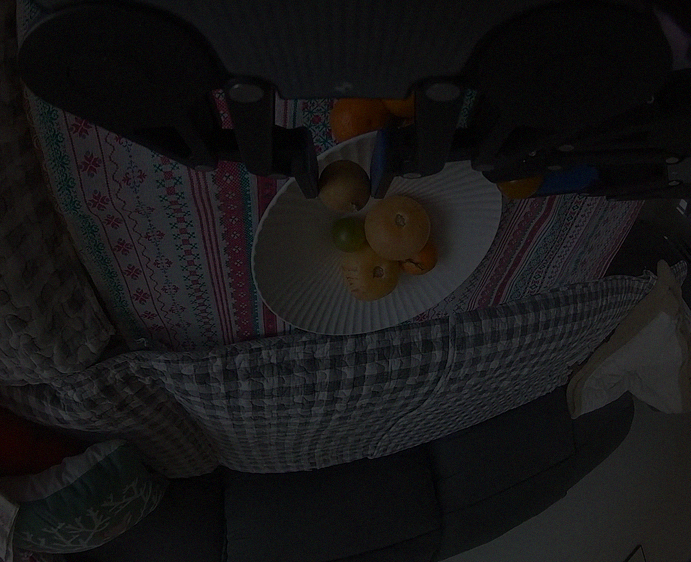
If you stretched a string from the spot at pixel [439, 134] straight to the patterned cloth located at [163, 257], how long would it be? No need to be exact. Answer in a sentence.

It's about 25 centimetres.

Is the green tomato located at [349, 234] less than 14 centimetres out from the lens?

Nope

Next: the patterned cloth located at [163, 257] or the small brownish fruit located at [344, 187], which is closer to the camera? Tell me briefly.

Should be the small brownish fruit.

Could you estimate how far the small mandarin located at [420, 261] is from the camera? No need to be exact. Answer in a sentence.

It's about 28 centimetres away.

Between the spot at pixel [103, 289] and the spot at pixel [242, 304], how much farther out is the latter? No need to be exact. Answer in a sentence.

It's 7 centimetres farther away.

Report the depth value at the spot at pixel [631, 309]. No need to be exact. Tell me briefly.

Roughly 68 centimetres from the viewpoint.

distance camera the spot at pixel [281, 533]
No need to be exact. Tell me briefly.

About 61 centimetres from the camera.

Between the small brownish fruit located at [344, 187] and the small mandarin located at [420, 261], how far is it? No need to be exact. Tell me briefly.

Roughly 16 centimetres in a straight line.

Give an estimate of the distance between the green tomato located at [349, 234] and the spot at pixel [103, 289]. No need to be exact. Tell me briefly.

~23 centimetres

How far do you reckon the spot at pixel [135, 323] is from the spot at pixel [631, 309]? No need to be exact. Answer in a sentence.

It's about 108 centimetres.

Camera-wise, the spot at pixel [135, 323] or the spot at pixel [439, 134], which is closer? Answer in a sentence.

I'd say the spot at pixel [439, 134].

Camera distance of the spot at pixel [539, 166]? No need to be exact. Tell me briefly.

Somewhere near 13 centimetres.

